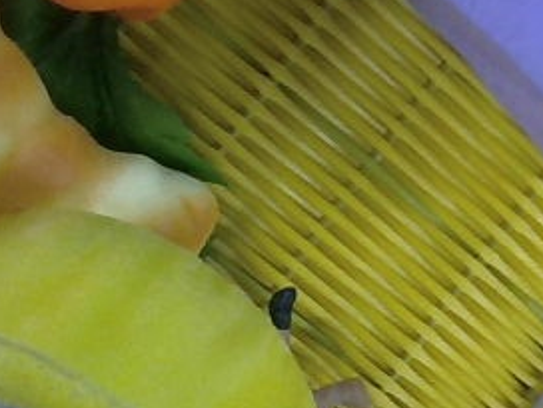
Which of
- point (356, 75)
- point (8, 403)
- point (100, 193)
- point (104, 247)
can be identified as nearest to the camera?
point (8, 403)

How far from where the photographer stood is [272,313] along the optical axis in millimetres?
218

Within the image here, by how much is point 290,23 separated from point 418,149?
4.6 cm

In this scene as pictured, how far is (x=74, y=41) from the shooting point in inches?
8.57

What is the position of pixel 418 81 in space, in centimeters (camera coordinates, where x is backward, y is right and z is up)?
(-24.0, 3.8, 3.2)

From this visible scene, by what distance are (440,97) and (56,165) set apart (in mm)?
99

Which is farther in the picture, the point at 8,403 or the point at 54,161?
the point at 54,161

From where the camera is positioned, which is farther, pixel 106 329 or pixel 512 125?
pixel 512 125

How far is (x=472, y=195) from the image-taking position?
24.3cm

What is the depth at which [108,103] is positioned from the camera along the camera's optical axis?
0.218 metres

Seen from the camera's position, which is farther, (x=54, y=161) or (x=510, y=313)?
(x=510, y=313)

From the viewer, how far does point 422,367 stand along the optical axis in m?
0.249

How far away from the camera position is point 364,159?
23.9 cm

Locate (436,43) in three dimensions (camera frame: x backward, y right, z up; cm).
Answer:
(-23.5, 4.2, 4.1)

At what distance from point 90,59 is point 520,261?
0.122 m

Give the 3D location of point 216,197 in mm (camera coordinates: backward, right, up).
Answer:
(-240, -14, 2)

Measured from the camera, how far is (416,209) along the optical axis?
243mm

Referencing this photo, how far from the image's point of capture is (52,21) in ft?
0.724

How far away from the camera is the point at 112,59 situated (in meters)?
0.214

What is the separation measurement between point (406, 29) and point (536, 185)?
0.174ft

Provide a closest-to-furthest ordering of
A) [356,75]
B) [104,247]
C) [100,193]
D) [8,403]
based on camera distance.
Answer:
[8,403] → [104,247] → [100,193] → [356,75]

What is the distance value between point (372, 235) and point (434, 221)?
0.056 ft

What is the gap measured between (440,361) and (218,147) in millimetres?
83
